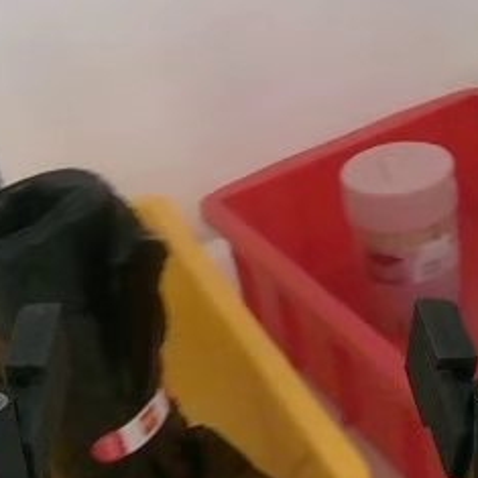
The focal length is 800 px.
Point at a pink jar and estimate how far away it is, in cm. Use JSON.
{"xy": [401, 188], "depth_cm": 34.2}
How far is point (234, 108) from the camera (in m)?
0.494
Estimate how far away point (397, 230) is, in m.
0.348
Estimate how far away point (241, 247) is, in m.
0.369
